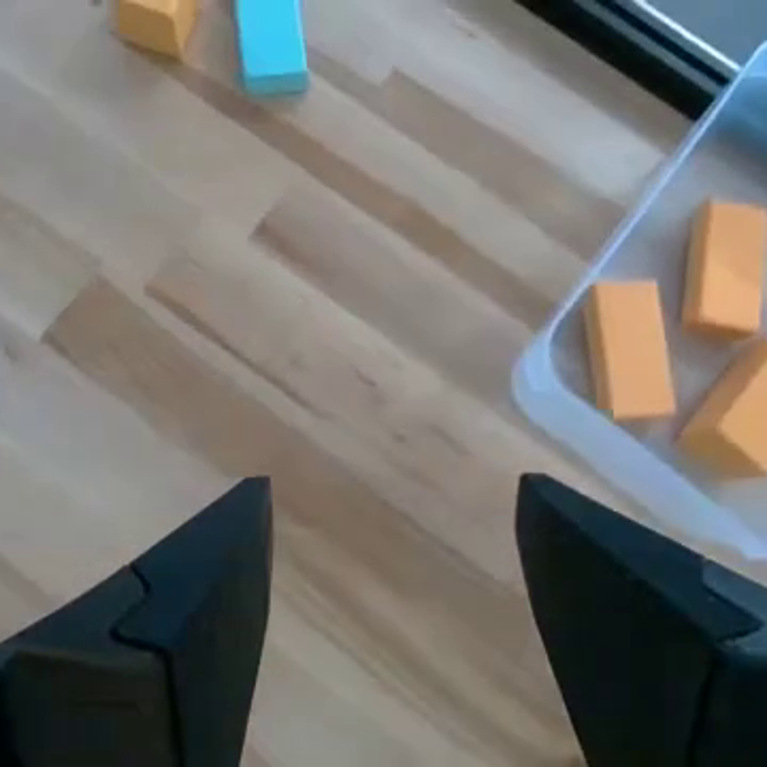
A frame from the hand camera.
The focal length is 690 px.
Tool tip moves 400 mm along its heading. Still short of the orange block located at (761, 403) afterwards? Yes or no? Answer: no
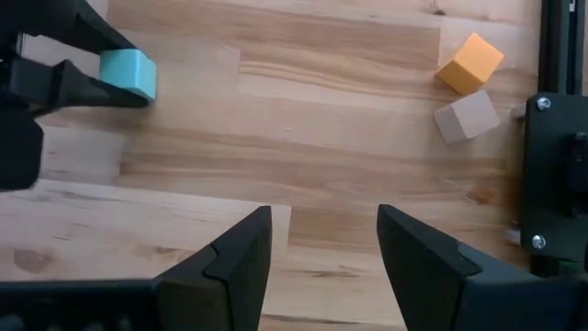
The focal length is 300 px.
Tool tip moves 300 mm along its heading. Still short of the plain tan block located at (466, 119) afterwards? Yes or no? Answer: no
